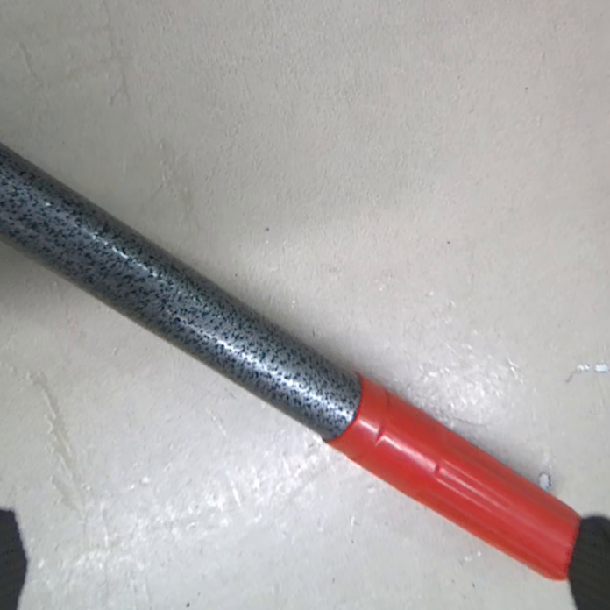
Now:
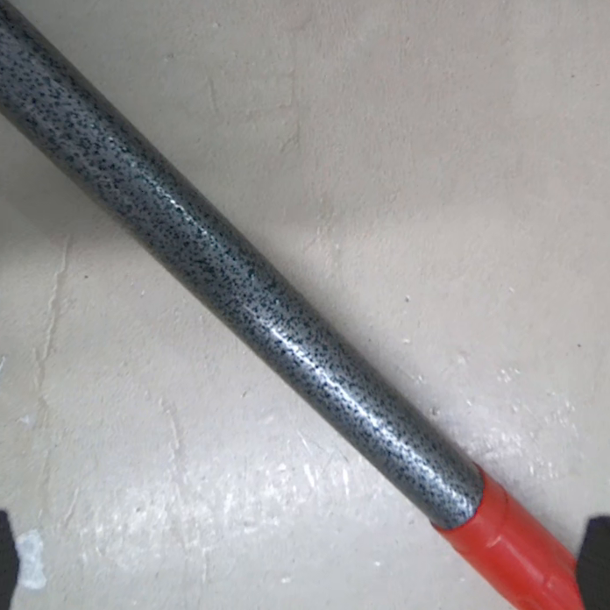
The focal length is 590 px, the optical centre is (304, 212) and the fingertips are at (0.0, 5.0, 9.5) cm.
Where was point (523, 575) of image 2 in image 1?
[414, 466]
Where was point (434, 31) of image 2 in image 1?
out of view
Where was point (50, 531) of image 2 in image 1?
out of view
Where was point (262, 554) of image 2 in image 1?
[163, 505]
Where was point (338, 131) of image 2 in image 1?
[166, 75]
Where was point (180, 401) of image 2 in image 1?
[49, 371]
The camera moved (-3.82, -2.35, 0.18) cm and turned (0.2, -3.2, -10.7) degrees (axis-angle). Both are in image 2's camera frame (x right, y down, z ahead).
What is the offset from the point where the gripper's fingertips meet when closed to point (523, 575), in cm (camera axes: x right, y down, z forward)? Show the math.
In image 1: (414, 466)
Lens distortion: small
Corrected for the turn = (414, 466) rotated by (-0.2, 3.2, 10.7) degrees = (398, 490)
Parallax in x = 398 - 523 = -125 px
Pixels from centre = 398 - 304 = 94 px
Depth = (focal length * move right - pixels from centre * move ahead) / parallax = (590 * (-3.82) - 94 * 0.18) / (-125) = (-2253.8 - 16.92) / (-125) = -2270.72 / (-125) = 18.2 cm
Right of the camera ~ 6.8 cm
Down from the camera ~ 10.6 cm
Offset = (right, down, depth) - fingertips = (6.8, 10.6, 18.2) - (0.0, 5.0, 9.5) = (6.8, 5.6, 8.7) cm
Is that point where the fingertips would close? no
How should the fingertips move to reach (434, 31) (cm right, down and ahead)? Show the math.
In image 1: out of view, so can't triangulate
Estimated depth ~ 20.3 cm
Right of the camera ~ 4.5 cm
Down from the camera ~ -5.8 cm
Offset = (right, down, depth) - fingertips = (4.5, -5.8, 20.3) - (0.0, 5.0, 9.5) = (4.5, -10.8, 10.8) cm
Is that point where the fingertips would close? no
